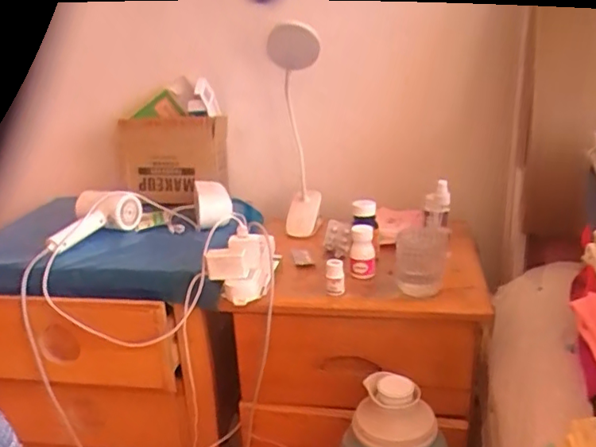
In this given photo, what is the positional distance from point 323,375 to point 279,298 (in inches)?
5.56

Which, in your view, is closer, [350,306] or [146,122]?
[350,306]

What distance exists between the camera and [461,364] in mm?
864

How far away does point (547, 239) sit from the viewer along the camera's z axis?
37.14 inches

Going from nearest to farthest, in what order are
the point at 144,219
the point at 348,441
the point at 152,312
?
the point at 348,441 < the point at 152,312 < the point at 144,219

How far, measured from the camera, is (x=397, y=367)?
866 mm

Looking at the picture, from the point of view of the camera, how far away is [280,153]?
1.141m

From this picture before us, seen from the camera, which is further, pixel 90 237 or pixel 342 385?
pixel 90 237

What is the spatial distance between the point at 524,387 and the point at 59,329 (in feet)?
2.393

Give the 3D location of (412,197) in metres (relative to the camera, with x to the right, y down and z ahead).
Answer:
(0.222, -0.050, 1.118)

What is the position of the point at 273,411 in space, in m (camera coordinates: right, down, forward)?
(-0.040, 0.310, 0.948)

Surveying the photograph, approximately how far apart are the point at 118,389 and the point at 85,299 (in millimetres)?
193

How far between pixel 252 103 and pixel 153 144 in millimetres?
238

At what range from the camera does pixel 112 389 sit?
3.283 ft

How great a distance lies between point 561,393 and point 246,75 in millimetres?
767

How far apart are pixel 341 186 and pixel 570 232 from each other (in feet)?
1.978

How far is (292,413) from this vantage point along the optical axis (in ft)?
3.091

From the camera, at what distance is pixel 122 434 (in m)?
1.019

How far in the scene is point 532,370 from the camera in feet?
2.741

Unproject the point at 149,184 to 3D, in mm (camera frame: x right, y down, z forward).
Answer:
(-318, -84, 1225)

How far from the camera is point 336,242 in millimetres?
1075

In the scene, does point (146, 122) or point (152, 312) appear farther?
point (146, 122)

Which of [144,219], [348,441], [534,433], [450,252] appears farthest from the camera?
[144,219]
